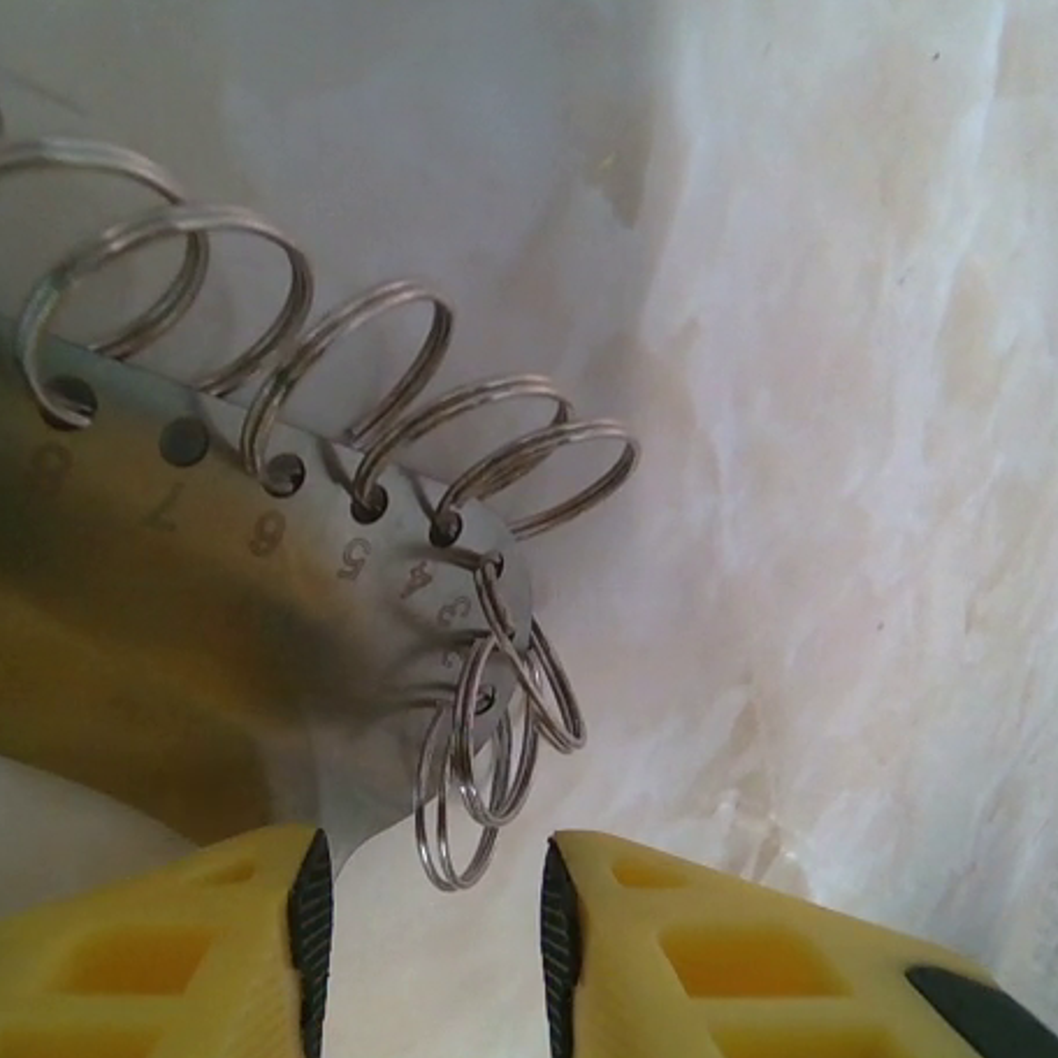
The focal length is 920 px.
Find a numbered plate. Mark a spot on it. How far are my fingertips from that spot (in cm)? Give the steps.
Where the fingertips would meet: at (437, 872), depth ≈ 9.4 cm
Numbered plate: at (91, 606), depth ≈ 7.8 cm
Forward = object depth - fingertip depth = 7.8 - 9.4 = -1.6 cm
Right of the fingertips ≈ -3.0 cm
Down from the fingertips ≈ -2.8 cm
Total distance = √(forward² + right² + down²) = √((-1.6)² + (-3.0)² + (-2.8)²) = 4.4 cm
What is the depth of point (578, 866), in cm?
8.1
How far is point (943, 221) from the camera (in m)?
0.138
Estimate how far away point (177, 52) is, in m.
0.069
